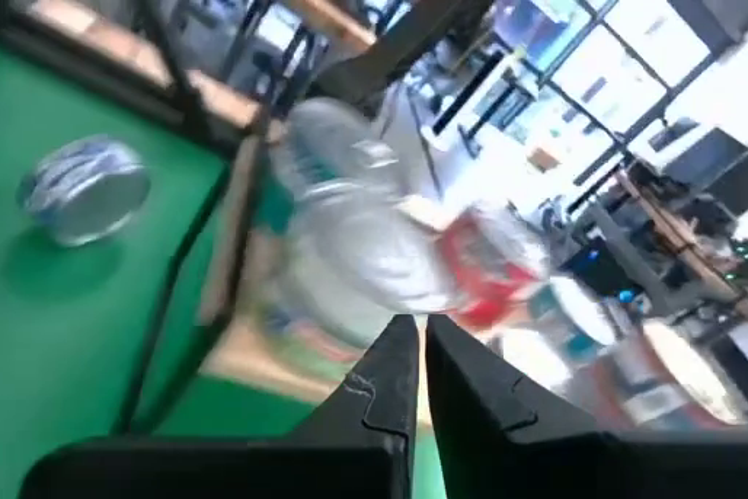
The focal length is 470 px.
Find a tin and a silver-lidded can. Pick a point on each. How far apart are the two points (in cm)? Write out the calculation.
Tin: pixel (495, 255), depth ≈ 33.3 cm
Silver-lidded can: pixel (85, 188), depth ≈ 34.0 cm
Gap in the image plane ≈ 29.9 cm
Depth gap = 34.0 − 33.3 = 0.7 cm
Straight-line distance = √(gap in the image plane² + depth gap²) = √(29.9² + 0.7²) = 29.9 cm
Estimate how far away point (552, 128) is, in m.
4.170
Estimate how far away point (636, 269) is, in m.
3.060
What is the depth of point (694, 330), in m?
2.989
